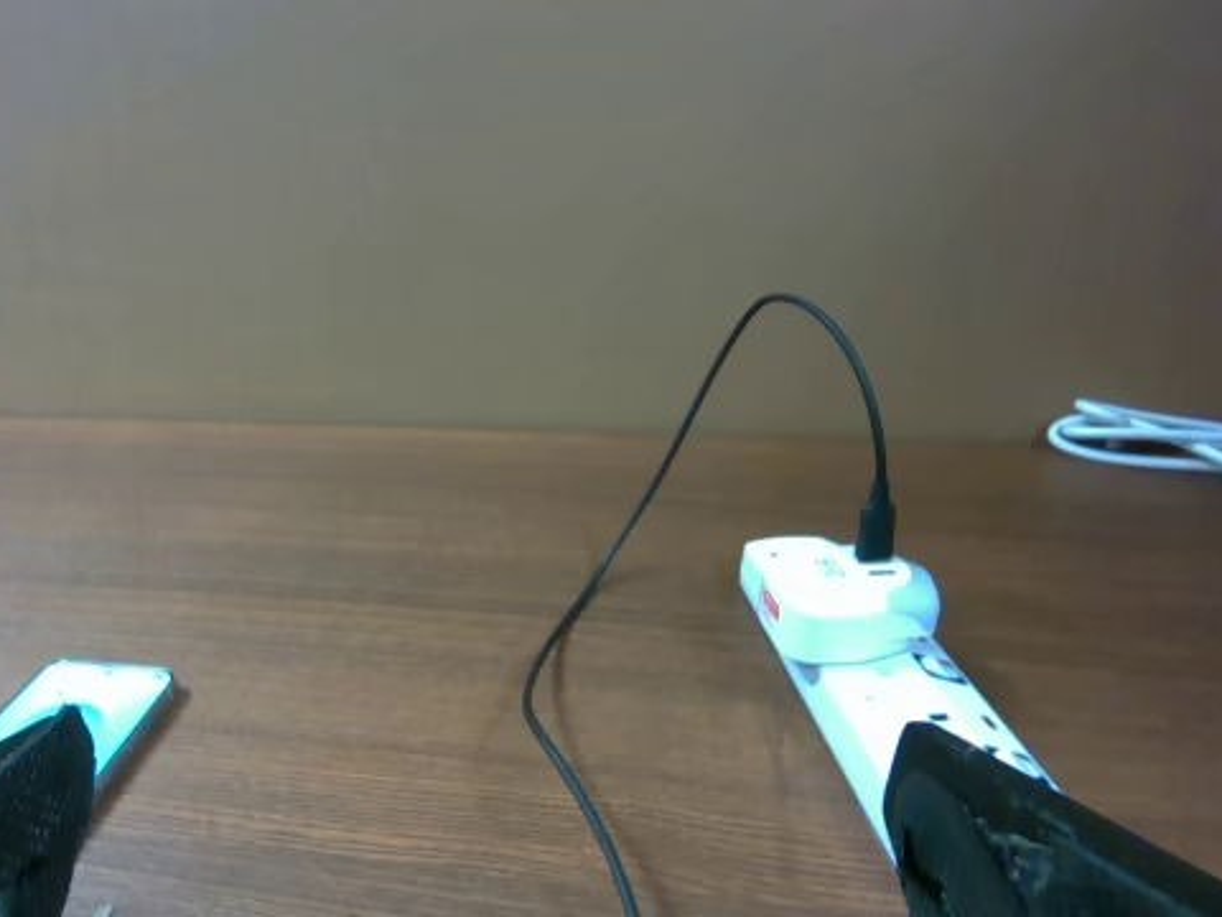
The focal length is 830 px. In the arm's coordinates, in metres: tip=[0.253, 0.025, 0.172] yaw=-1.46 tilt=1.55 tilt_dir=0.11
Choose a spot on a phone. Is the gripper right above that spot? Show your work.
Phone: at (118, 691)
Going straight down, the gripper lands: below the picture
Error right in the picture ~ -0.173 m
Error up in the picture ~ 0.214 m
Picture right, in the arm's axes = (cos(yaw), sin(yaw)) = (cos(-1.46), sin(-1.46)) = (0.111, -0.994)
Picture up, in the arm's axes = (-sin(yaw), cos(yaw)) = (0.994, 0.111)
Move = error right * picture right + error up * picture up = -0.173 * (0.111, -0.994) + 0.214 * (0.994, 0.111) = (0.194, 0.196) m
Target = tip + move = (0.253, 0.025) + (0.194, 0.196) = (0.447, 0.221) m
Distance to move = sqrt(0.194**2 + 0.196**2) = 0.276 m
Lined up (within 0.02 m)? 0.276 >= 0.02, so no
